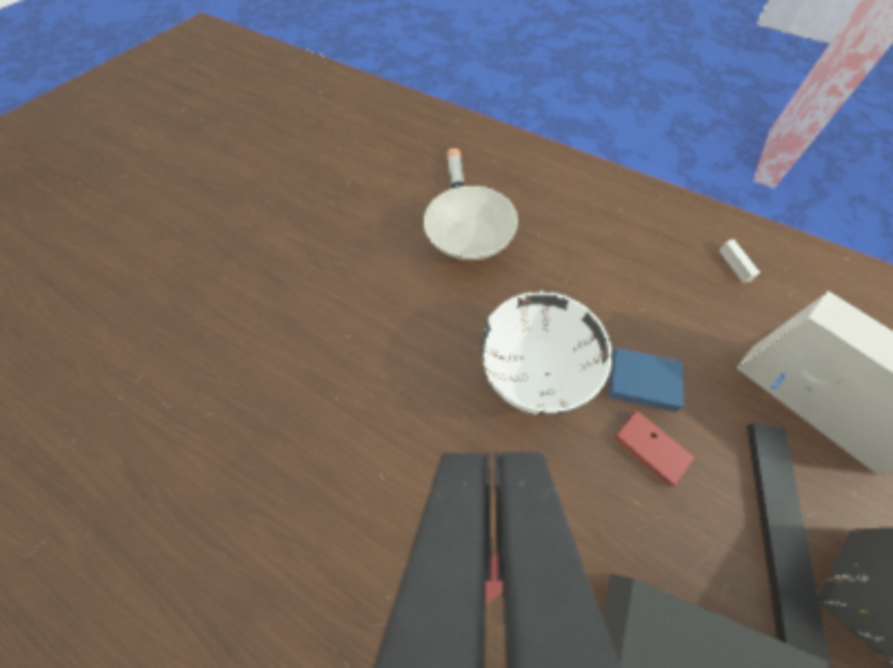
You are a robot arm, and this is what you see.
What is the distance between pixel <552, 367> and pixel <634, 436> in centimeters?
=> Approximately 9.7 cm
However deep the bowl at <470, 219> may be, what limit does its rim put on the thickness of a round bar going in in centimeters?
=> Approximately 10.6 cm
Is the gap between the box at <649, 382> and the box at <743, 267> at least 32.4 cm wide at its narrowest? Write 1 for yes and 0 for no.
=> 0
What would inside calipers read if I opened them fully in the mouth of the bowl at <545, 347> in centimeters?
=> Approximately 11.3 cm
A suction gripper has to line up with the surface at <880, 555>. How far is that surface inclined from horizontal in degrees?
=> Approximately 90°
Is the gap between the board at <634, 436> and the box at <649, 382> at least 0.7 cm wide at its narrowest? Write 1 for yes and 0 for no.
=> 1
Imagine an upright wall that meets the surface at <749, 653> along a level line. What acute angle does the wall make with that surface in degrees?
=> Approximately 90°
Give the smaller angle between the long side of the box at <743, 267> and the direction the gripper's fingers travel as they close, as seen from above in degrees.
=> Approximately 74°
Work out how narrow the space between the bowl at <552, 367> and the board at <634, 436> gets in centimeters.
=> Approximately 4.6 cm
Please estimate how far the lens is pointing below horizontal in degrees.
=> Approximately 63°
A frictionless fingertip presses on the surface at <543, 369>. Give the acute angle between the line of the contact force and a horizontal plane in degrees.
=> Approximately 90°
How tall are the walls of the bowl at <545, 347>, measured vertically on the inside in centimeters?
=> Approximately 5.0 cm
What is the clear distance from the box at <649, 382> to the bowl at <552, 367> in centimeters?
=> Approximately 2.3 cm
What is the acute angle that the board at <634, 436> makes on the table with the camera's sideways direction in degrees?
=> Approximately 47°
